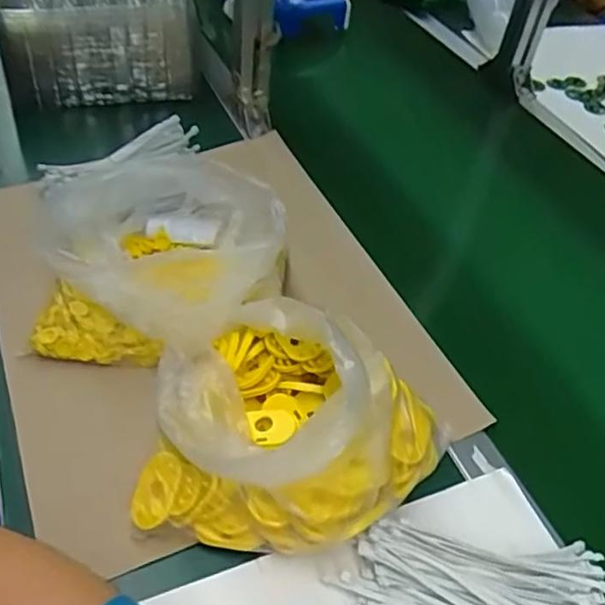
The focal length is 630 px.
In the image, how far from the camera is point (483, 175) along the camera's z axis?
1.172 metres

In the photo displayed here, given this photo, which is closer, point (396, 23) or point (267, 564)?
point (267, 564)

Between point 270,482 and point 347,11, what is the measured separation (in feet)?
3.262

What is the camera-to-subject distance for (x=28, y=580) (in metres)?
0.390

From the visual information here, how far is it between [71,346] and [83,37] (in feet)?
1.356

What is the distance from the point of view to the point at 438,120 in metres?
1.193

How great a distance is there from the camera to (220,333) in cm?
56.3

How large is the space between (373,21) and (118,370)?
84.3 centimetres

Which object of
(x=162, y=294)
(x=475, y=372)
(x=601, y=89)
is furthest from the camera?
(x=475, y=372)

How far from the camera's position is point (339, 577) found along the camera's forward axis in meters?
0.446

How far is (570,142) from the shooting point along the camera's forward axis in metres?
1.008

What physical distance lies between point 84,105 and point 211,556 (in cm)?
62.1

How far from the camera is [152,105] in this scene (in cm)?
86.8

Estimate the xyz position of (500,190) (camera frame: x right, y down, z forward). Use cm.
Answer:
(35.4, -20.2, 114.2)

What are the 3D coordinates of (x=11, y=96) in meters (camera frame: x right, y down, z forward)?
(-0.376, -0.267, 0.801)

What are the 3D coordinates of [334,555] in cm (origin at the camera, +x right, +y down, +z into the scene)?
(2.3, 18.3, 46.1)

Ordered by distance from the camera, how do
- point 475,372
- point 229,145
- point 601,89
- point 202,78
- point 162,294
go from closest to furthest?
point 162,294 → point 229,145 → point 202,78 → point 601,89 → point 475,372

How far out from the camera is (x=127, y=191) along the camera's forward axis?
0.635 m

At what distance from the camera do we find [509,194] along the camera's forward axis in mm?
1133

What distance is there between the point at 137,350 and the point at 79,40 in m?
0.424

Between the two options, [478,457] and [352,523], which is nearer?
[352,523]

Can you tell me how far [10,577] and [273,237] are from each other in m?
0.319

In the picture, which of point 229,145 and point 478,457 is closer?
point 478,457
